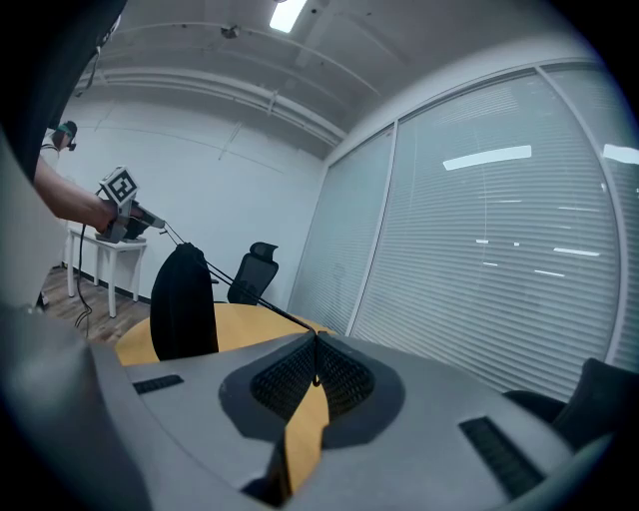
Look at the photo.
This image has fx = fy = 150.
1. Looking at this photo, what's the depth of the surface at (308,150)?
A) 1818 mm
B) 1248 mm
A)
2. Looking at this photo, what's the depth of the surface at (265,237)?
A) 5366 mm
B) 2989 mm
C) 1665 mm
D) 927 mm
C)
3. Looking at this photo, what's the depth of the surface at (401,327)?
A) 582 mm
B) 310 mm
A)
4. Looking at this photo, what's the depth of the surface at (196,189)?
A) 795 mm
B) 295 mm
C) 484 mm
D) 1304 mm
D)
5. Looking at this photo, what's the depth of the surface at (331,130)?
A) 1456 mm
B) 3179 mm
A)
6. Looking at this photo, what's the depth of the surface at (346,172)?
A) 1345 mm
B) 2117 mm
A)
